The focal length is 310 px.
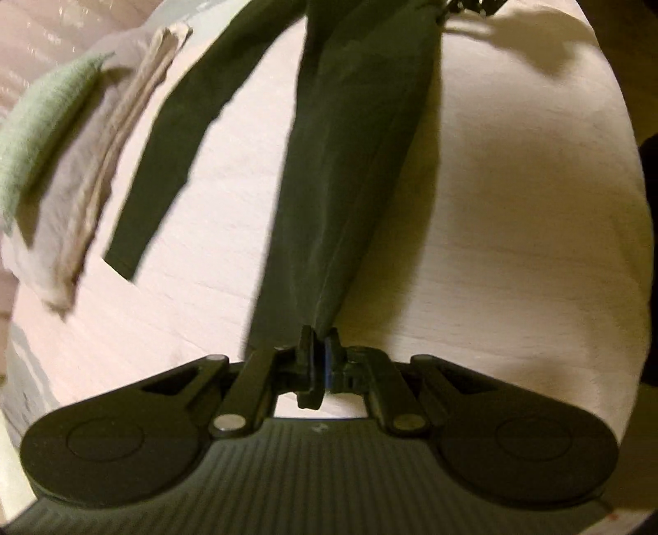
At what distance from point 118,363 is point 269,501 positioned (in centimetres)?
46.2

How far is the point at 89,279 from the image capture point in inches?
18.86

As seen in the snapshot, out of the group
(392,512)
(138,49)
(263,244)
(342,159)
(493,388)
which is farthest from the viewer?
(138,49)

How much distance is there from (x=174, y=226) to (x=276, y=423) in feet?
1.26

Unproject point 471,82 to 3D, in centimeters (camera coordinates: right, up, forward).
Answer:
(13.6, 17.6, 23.4)

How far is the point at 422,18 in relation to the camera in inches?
9.43

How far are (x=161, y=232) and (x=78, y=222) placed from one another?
0.937 feet

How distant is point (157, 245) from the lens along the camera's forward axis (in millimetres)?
391

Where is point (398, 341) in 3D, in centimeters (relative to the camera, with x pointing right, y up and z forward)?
(5.2, -5.4, 22.3)

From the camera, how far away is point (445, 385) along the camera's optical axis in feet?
0.27

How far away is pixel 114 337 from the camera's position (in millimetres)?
393

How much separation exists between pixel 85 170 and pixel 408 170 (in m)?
0.62

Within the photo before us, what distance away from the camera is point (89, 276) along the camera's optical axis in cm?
47.9

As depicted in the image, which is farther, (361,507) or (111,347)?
(111,347)

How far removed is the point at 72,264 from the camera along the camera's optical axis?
0.47m

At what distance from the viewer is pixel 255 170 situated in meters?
0.34

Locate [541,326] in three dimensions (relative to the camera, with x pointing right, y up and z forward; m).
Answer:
(0.152, -0.042, 0.181)

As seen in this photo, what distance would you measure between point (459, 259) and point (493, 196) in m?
0.06

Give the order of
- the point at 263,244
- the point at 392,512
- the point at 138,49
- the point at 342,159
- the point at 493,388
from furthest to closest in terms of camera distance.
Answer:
the point at 138,49, the point at 263,244, the point at 342,159, the point at 493,388, the point at 392,512

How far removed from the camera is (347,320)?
0.24 m

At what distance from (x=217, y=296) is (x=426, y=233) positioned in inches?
8.57

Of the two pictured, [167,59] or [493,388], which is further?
[167,59]

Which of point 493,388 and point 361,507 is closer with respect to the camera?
point 361,507
